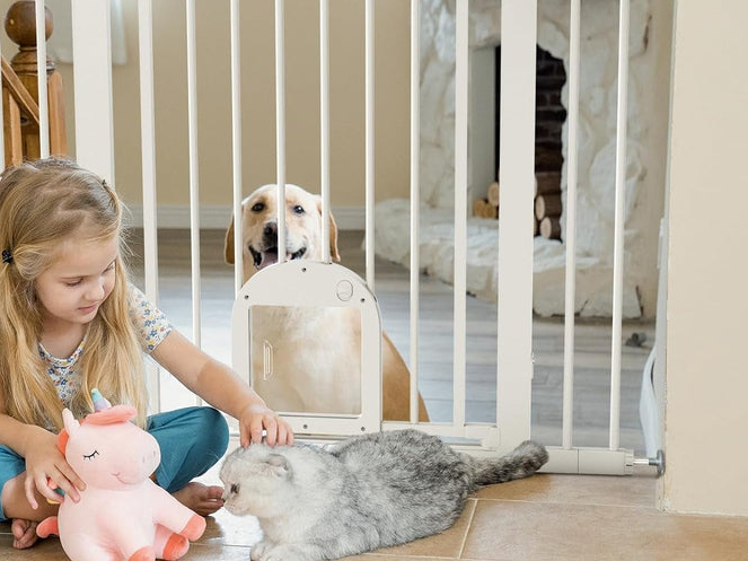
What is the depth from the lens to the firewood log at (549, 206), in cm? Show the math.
Edges: (541, 194), (541, 221)
Physical size parallel to the image plane ≈ 10.3 cm
Size in the image = 221 − 194 = 27 px
Focal length ≈ 1250 px
Distance from the camera = focal length × physical size ÷ size in the image = 1250 × 10.3 ÷ 27 = 476.9 cm
